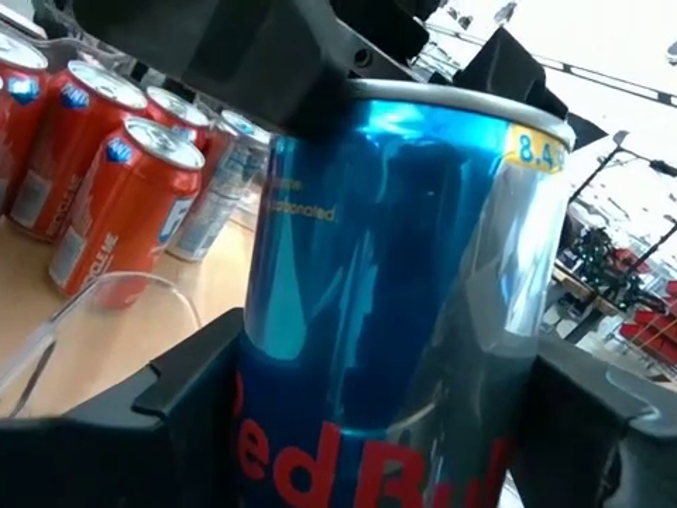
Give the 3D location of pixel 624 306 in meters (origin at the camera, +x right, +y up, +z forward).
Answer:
(2.191, -0.406, 3.592)

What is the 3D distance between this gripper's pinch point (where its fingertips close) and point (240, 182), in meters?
0.32

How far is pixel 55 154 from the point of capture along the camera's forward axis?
296 mm

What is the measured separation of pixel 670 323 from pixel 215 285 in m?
4.47

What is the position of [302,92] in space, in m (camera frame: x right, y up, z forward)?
(-0.006, 0.025, 0.070)

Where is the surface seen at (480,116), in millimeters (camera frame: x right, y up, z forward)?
(21, 20, 67)

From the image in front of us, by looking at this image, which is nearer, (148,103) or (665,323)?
(148,103)

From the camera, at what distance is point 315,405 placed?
0.224ft

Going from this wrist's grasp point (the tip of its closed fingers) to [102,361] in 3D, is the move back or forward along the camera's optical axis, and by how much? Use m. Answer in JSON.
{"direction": "forward", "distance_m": 0.169}

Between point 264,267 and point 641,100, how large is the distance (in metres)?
4.91

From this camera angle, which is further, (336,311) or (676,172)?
(676,172)

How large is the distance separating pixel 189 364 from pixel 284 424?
1.8 cm

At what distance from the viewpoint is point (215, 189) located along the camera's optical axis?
40.0 cm

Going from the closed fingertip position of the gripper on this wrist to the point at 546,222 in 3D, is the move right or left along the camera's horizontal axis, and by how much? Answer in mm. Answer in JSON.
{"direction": "right", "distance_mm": 27}

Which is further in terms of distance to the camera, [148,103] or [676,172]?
[676,172]

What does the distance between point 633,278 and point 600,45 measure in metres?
2.12

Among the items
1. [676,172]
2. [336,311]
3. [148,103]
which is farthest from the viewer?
[676,172]

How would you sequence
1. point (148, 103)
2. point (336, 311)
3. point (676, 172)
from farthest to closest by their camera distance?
point (676, 172) > point (148, 103) > point (336, 311)

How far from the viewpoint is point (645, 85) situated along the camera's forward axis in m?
3.96

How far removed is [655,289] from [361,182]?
4.58 metres

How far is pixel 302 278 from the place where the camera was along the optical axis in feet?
0.23

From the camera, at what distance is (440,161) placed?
6.5 cm

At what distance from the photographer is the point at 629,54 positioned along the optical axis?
13.043ft

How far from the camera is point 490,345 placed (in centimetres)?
7.1

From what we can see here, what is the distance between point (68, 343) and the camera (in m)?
0.27

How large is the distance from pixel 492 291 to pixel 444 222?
0.045 feet

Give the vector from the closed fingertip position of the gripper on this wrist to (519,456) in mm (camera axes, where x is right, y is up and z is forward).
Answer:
(27, -18, -25)
